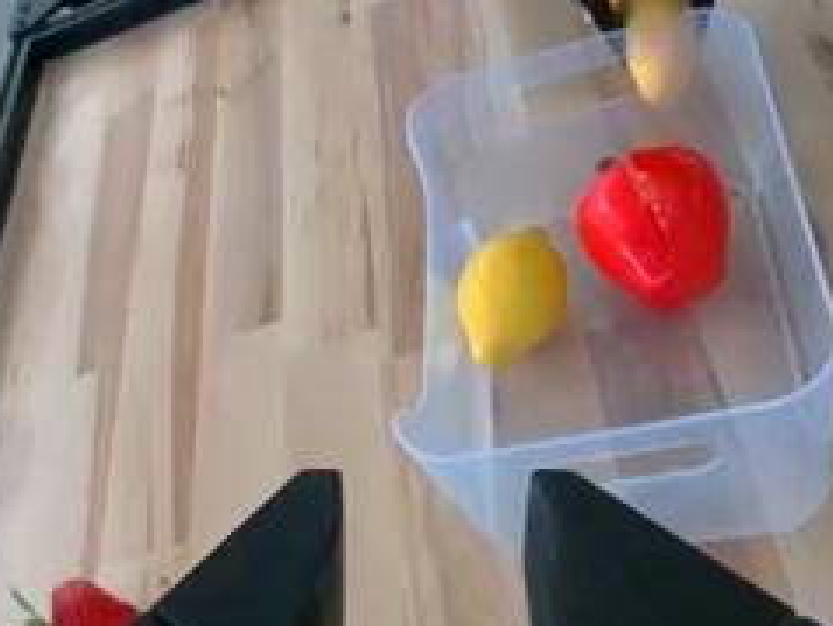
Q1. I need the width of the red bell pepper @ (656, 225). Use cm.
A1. 6.3

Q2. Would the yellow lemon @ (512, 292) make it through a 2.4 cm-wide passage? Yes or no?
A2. No

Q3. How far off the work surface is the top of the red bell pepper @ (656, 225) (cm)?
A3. 5.0

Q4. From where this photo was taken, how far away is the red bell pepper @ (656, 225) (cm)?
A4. 44.2

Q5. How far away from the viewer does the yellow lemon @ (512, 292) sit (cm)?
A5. 46.9

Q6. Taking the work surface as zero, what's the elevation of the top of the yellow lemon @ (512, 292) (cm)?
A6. 3.5

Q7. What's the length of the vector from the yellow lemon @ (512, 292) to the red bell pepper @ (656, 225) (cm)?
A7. 6.4

